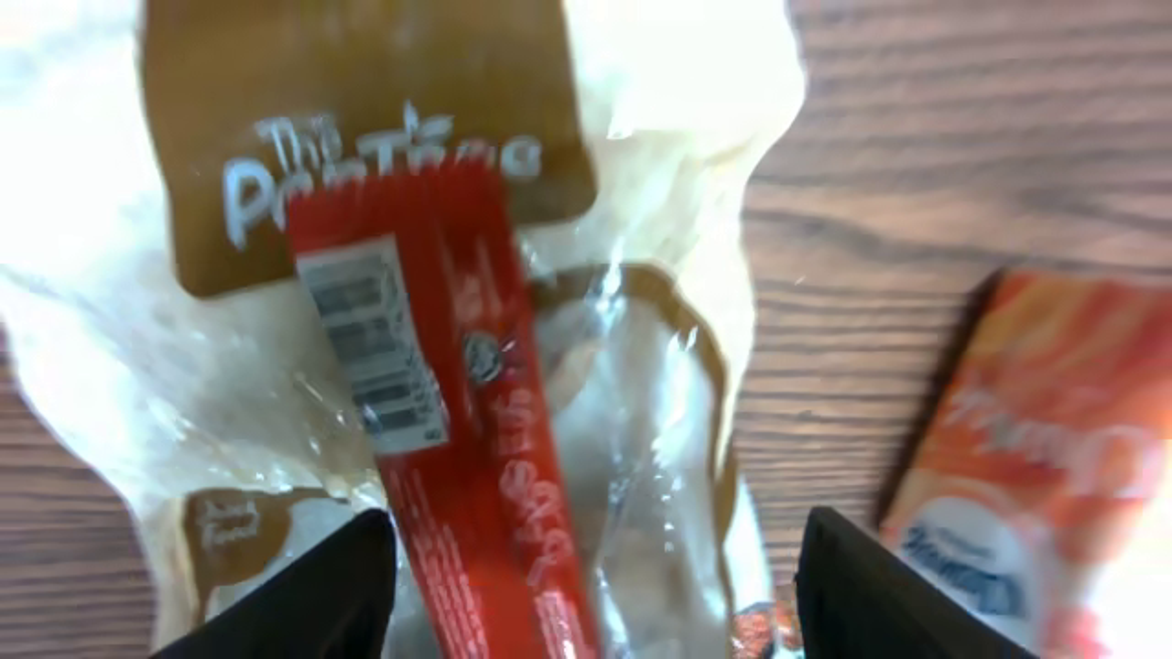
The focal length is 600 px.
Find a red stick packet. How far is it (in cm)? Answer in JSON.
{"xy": [400, 238], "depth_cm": 8.5}
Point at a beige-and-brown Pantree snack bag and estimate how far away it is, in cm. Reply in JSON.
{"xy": [196, 108], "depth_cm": 10.3}
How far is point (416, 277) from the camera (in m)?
0.085
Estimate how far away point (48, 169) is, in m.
0.105
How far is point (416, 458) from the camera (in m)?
0.089
